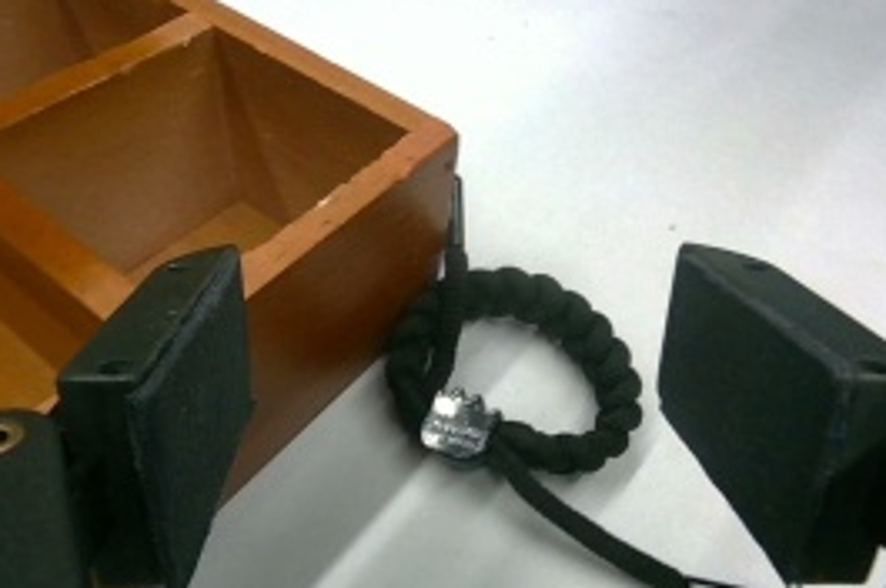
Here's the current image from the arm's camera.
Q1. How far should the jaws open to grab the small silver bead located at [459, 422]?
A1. I'd say 0.5 inches.

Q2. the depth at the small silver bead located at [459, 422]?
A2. Somewhere near 5.5 inches.

